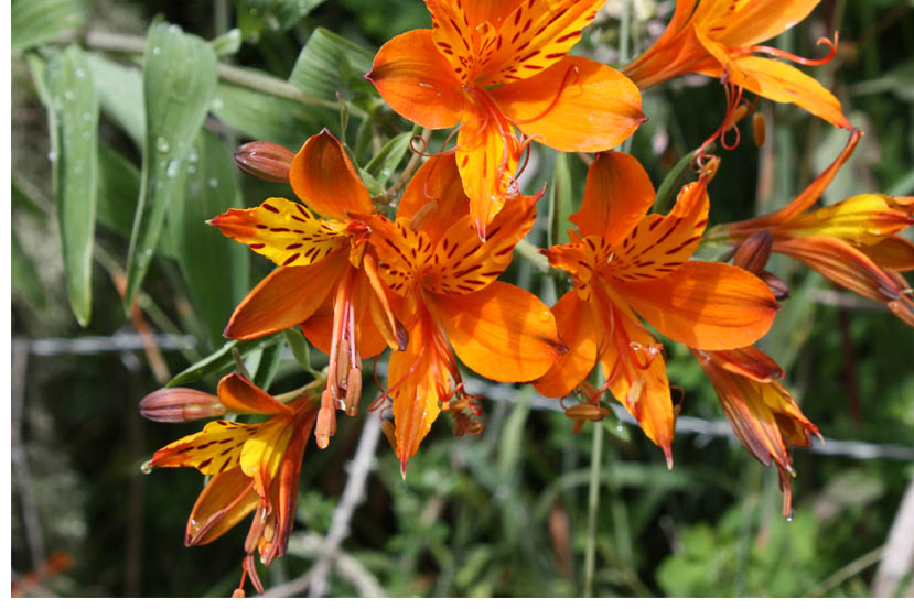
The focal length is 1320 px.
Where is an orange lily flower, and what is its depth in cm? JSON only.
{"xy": [455, 301], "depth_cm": 37.7}
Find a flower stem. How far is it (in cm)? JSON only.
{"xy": [593, 509], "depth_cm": 44.5}
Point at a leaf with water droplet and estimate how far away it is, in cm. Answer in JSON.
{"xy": [168, 131], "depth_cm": 43.5}
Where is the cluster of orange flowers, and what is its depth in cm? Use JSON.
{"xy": [484, 224], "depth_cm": 34.5}
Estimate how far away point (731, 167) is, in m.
0.62
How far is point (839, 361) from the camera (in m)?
0.65
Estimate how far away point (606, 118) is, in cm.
36.3
